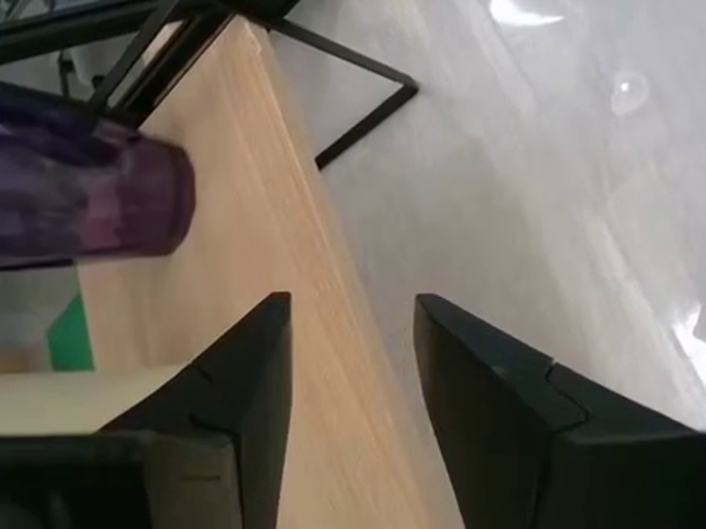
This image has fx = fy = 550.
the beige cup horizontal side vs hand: left
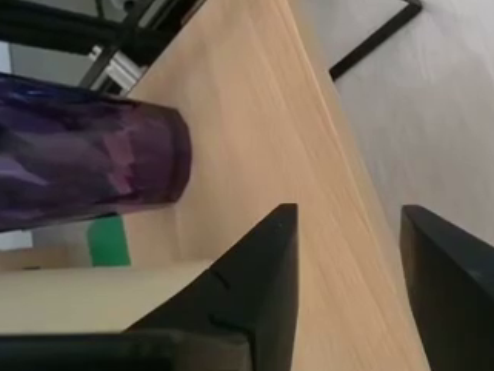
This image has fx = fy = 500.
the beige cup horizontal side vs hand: left
